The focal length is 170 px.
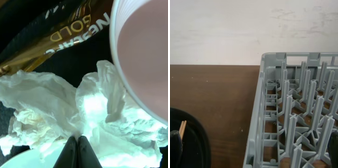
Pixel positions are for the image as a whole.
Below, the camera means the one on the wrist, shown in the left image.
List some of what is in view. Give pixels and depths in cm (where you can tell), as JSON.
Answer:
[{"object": "gold foil wrapper", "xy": [16, 59], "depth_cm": 10.9}, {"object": "crumpled white tissue", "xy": [68, 111]}]

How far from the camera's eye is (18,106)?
0.375 ft

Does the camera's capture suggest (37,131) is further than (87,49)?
No

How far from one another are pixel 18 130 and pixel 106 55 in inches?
3.65

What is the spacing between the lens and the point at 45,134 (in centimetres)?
12.5

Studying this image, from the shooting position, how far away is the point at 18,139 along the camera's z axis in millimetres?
126

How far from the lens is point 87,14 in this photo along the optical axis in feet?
0.363

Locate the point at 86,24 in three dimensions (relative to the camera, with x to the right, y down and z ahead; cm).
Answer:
(0.1, -3.9, 11.0)

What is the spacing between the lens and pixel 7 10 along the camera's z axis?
12.7 cm

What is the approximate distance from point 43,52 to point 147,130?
0.091 meters

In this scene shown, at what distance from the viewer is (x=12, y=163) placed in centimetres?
14.6

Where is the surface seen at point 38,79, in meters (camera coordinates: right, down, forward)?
(-0.032, -0.003, 0.120)

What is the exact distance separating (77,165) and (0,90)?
0.243 feet

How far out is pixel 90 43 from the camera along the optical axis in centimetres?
14.6

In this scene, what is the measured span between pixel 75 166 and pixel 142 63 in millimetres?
100

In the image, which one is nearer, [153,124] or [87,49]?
[153,124]

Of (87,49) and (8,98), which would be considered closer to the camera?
(8,98)

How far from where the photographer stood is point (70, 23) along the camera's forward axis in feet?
0.373
